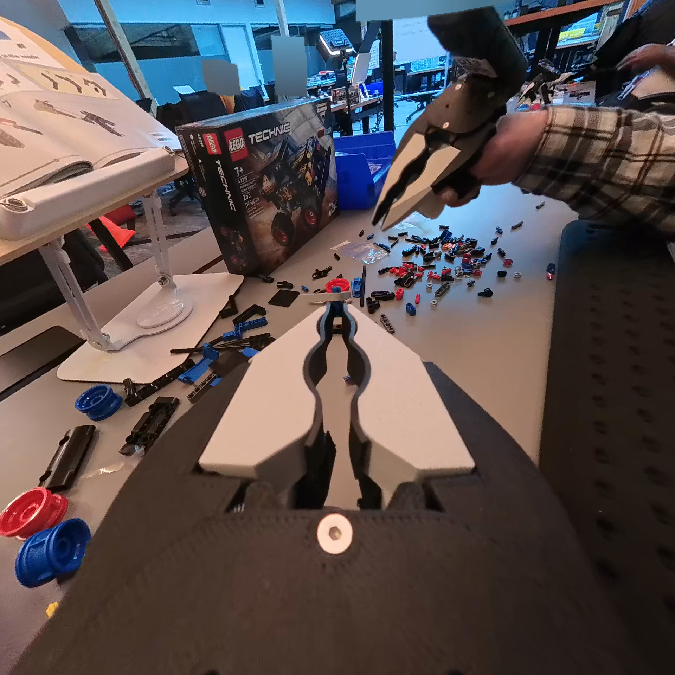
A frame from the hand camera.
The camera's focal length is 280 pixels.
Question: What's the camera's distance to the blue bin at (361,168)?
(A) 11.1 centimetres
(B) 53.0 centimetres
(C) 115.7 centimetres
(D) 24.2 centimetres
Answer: B

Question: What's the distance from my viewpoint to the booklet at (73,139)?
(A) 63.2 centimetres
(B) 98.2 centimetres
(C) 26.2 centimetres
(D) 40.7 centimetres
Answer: C

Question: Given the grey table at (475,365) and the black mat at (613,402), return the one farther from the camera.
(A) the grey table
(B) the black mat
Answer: A

